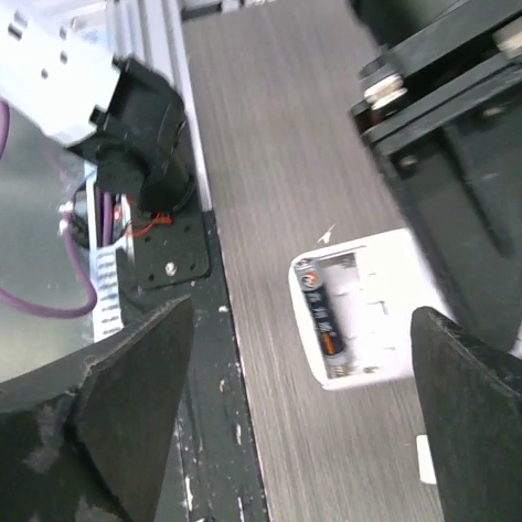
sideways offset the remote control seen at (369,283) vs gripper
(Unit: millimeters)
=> Right 25 mm
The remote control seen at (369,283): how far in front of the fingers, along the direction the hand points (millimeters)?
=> 23 mm
